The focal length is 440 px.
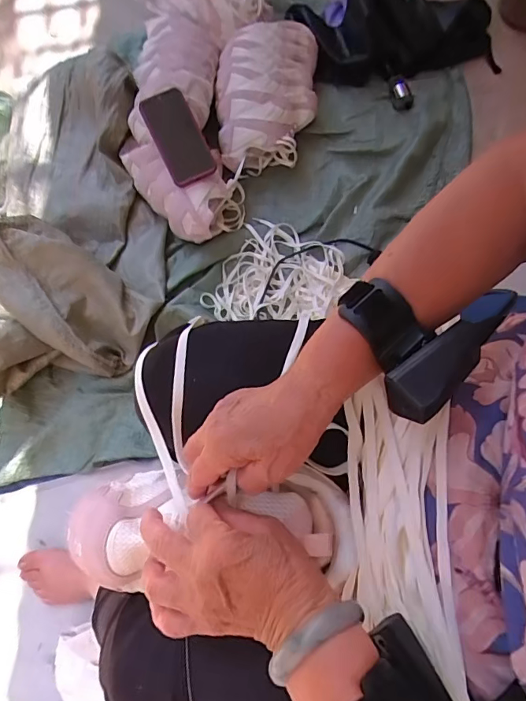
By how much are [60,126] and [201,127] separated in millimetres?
295

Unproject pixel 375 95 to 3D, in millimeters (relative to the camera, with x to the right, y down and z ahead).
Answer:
(258, -581, 1016)

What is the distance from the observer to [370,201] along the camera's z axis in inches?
35.22

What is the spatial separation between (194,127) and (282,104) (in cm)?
20.0

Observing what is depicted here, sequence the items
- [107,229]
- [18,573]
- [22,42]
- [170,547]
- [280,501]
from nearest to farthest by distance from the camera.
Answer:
[170,547] < [280,501] < [18,573] < [107,229] < [22,42]

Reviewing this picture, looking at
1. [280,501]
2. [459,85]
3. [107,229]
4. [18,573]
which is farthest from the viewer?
[459,85]

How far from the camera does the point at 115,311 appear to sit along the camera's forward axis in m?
0.765

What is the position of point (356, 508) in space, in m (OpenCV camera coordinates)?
(0.073, 0.123, 0.348)

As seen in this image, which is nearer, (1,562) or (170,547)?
(170,547)

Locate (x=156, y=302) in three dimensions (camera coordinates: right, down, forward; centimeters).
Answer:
(-18.7, -8.5, 77.8)

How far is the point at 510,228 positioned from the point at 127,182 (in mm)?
777

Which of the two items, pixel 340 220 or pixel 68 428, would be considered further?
pixel 340 220

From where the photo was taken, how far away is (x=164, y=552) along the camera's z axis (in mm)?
295

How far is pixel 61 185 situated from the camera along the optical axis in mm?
859

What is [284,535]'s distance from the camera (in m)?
0.297

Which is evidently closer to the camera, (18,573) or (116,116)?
(18,573)

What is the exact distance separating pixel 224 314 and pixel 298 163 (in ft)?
1.249

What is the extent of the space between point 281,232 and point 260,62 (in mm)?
334

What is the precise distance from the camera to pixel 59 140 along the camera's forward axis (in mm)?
895

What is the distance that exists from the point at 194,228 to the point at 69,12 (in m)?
0.795

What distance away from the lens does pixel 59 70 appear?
89.3 centimetres

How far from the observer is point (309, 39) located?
1.007 meters

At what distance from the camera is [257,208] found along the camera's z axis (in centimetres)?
93.5
